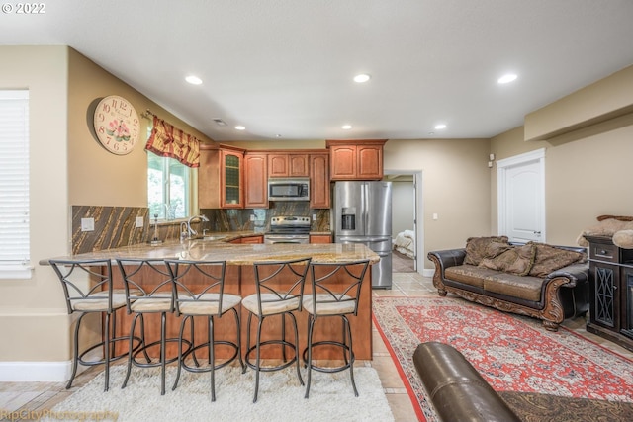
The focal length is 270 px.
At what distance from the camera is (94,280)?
7.29ft

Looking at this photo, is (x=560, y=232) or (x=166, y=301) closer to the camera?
(x=166, y=301)

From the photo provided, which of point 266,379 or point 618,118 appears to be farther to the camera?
point 618,118

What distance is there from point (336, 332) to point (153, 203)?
8.77ft

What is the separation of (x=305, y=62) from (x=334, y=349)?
99.4 inches

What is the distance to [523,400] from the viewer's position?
3.43 ft

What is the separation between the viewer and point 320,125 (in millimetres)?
4094

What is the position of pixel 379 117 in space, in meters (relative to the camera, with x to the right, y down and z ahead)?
(0.89, -1.33, 3.76)

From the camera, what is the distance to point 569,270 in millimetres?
2859

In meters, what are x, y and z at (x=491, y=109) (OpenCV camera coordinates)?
(2.31, -1.35, 3.52)

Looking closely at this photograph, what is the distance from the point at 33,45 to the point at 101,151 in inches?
34.6

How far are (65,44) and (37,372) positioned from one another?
8.42 ft

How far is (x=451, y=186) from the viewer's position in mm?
5051

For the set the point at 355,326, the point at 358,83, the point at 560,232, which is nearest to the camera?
the point at 355,326

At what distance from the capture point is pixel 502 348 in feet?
8.12

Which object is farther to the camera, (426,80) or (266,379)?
(426,80)

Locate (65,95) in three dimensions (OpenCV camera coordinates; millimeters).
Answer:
(-1985, -916, 2107)

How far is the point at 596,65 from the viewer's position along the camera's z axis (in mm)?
2455

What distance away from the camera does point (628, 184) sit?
2.85 metres

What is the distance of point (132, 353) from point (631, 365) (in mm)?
3978

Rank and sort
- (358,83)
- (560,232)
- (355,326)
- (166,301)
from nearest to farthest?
1. (166,301)
2. (355,326)
3. (358,83)
4. (560,232)

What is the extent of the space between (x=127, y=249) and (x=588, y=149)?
17.2ft

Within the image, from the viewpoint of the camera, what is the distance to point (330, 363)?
89.1 inches
